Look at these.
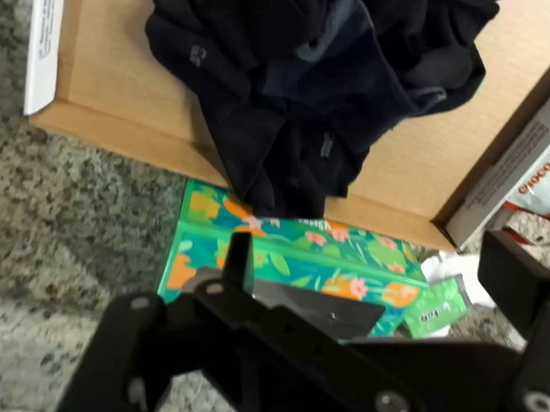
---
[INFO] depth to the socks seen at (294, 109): 0.34 m
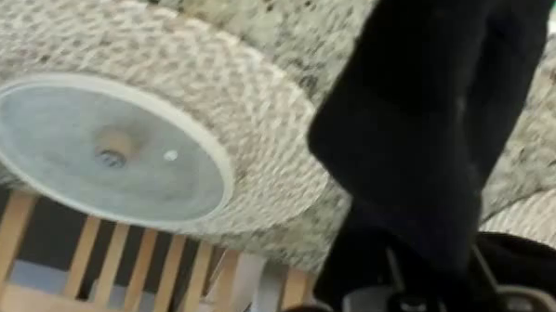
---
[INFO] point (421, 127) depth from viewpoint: 0.13 m
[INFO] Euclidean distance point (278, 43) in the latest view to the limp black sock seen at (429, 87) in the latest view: 0.44 m
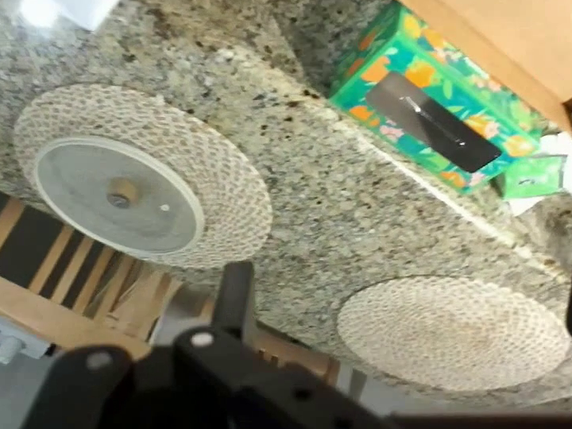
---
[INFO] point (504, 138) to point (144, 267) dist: 0.84 m
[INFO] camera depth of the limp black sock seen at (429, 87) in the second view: 0.13 m
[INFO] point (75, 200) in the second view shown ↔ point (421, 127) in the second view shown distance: 0.69 m
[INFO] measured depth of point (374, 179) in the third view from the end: 0.40 m
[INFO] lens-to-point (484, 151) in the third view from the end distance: 0.39 m
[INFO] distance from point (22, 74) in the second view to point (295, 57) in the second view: 0.25 m
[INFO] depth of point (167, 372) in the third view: 0.11 m
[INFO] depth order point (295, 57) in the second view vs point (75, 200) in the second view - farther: point (75, 200) in the second view
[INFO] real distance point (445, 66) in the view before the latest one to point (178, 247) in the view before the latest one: 1.01 m
